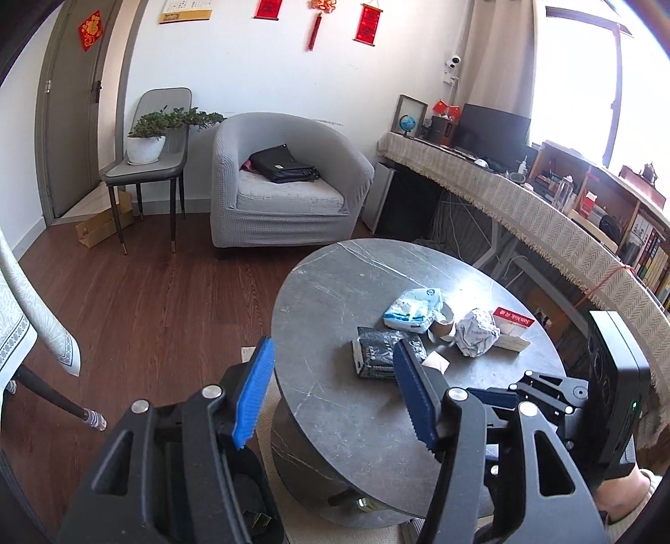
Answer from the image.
Along the camera's viewing axis, the spot at (464, 354) is 11.0 inches out.
The depth of the cloth-covered desk located at (523, 200) is 30.7 inches.
The Euclidean distance from the crumpled paper ball located at (475, 332) to the grey armchair located at (284, 184) measures 41.6 inches.
The z-distance from the camera to the spot at (349, 117) is 56.7 inches.
Between the black packet located at (372, 349) and the smaller roll located at (441, 324), the one lying at greater depth is the smaller roll.
The additional distance from the camera to the red-labelled card pack located at (513, 328), beyond the crumpled paper ball located at (475, 332), is 1.9 inches.
In this image, the depth of the potted plant located at (146, 142) is roughly 32.9 inches.
